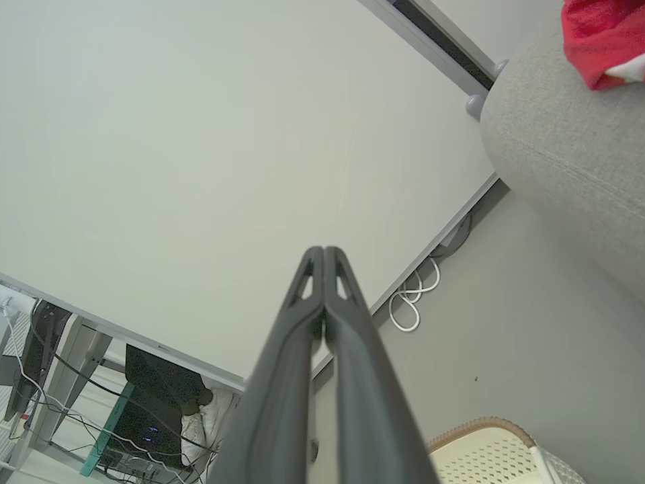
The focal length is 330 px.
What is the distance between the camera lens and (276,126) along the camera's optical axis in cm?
68.0

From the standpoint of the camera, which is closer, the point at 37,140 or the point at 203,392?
the point at 37,140

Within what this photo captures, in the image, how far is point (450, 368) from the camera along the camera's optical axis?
2.270 ft

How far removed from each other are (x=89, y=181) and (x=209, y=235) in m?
0.276

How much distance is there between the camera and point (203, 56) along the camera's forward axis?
0.612 m

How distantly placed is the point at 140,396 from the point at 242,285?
52.74 inches

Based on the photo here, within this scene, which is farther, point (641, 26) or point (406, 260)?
point (406, 260)

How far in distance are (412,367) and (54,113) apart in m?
0.943

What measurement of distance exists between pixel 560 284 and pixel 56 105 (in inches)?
39.79

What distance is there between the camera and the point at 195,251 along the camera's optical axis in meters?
0.808

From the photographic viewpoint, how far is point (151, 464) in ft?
5.438

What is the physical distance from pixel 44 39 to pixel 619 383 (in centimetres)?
108.6

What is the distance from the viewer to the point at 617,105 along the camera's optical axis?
0.226 meters

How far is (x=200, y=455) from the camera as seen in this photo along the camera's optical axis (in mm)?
1681

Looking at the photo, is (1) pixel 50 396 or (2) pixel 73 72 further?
(1) pixel 50 396

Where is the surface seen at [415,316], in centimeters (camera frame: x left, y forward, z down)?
(-24.2, 86.6, 19.7)

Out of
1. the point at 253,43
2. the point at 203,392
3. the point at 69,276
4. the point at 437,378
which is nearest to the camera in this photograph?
the point at 253,43

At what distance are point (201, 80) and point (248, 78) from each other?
3.60 inches

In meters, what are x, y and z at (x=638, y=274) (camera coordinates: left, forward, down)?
(-0.229, 0.228, 0.024)

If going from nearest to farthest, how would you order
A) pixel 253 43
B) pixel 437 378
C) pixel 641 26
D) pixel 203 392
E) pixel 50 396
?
pixel 641 26
pixel 253 43
pixel 437 378
pixel 50 396
pixel 203 392

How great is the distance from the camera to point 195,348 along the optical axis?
95.9 cm

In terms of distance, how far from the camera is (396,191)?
2.501 feet

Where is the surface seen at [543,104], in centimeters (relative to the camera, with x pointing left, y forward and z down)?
(-21.0, 30.6, -13.1)
